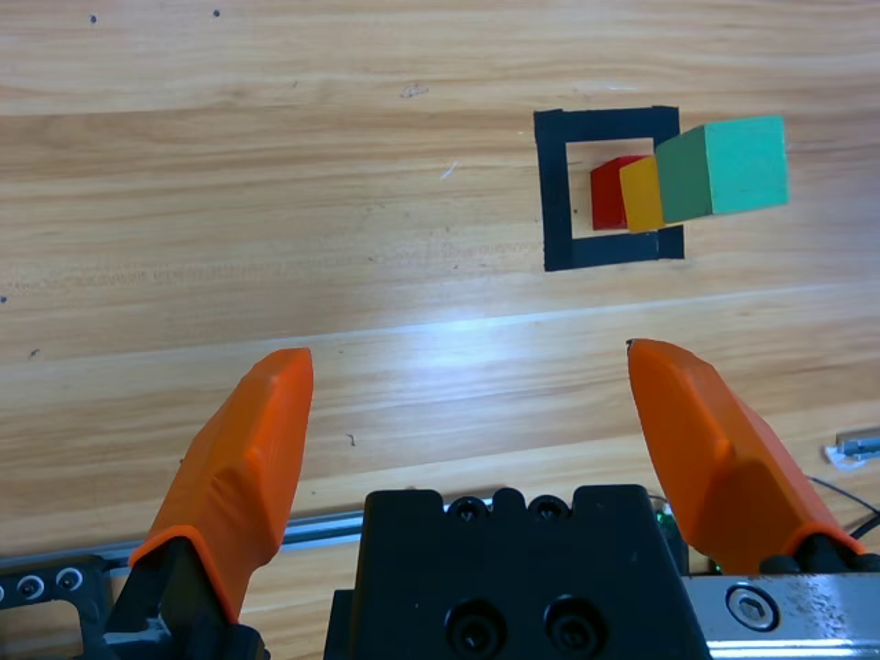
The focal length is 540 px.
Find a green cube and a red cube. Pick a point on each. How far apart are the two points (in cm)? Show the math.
Green cube: pixel (722, 165), depth ≈ 24.6 cm
Red cube: pixel (609, 216), depth ≈ 34.0 cm
Offset in the image plane ≈ 2.2 cm
Depth offset = 34.0 − 24.6 = 9.4 cm
Total distance = √(offset in the image plane² + depth offset²) = √(2.2² + 9.4²) = 9.7 cm
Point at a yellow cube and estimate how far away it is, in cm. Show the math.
Position in the image: (640, 182)
Edge pixels: (637, 162), (646, 230)
Size in the image = √((646 − 637)² + (230 − 162)²) = 69 px
True size ≈ 3.8 cm
Distance from the camera = focal length × true size ÷ size in the image = 540 × 3.8 ÷ 69 = 29.7 cm
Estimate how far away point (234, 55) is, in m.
0.32
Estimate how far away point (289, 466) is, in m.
0.11
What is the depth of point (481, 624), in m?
0.06
